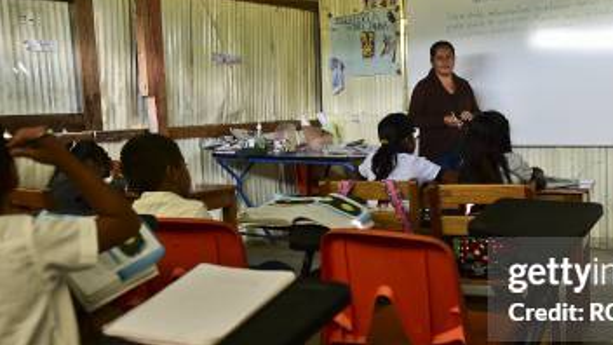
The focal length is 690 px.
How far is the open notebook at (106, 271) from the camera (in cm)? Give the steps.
Edge pixels: (44, 211), (94, 311)
Physical size ≈ 19.2 cm
Size in pixels = sqrt((94 - 44)^2 + (311 - 211)^2) = 112 px
Depth = focal length * physical size / size in pixels = 690 * 19.2 / 112 = 118.3 cm
